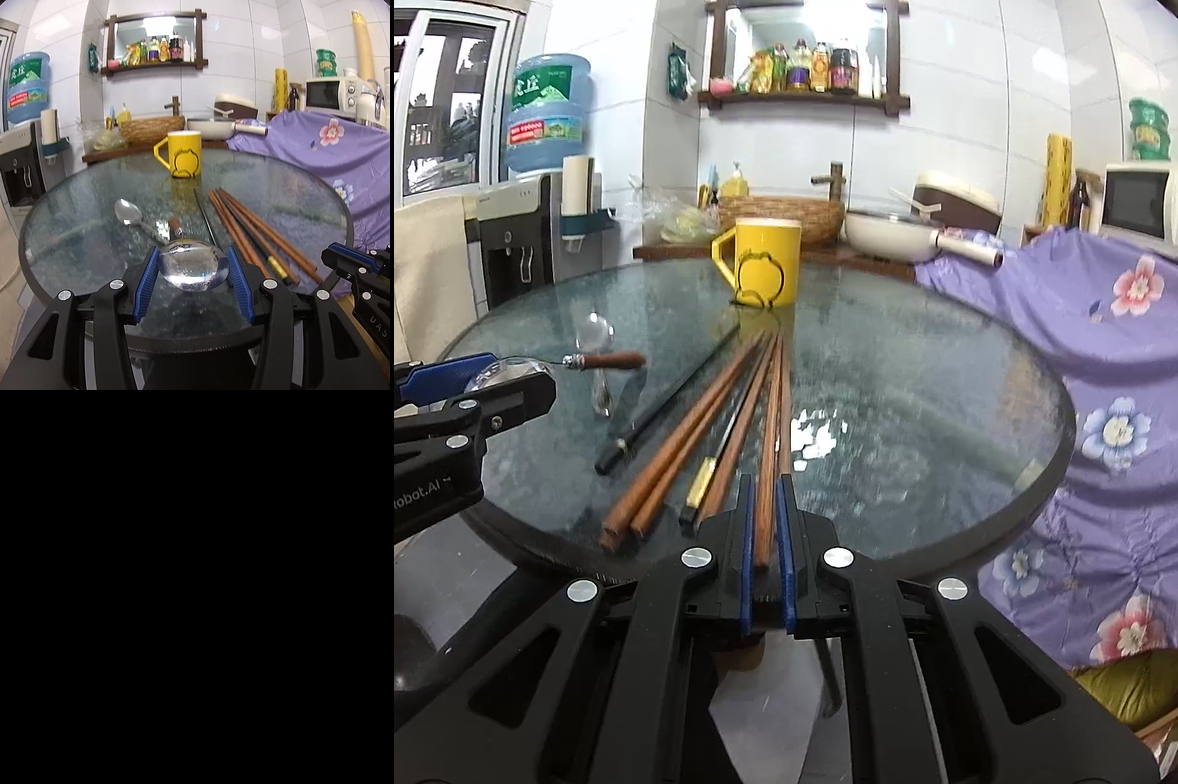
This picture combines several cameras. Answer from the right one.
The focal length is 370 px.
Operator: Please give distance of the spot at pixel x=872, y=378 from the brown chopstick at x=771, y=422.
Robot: approx. 4.5 inches
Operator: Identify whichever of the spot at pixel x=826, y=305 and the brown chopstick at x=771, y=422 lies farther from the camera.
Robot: the spot at pixel x=826, y=305
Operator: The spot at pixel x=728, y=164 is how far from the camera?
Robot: approx. 48.5 inches
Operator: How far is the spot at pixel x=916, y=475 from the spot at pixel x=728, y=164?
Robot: approx. 55.8 inches
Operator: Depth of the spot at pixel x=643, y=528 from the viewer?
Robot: approx. 5.6 inches
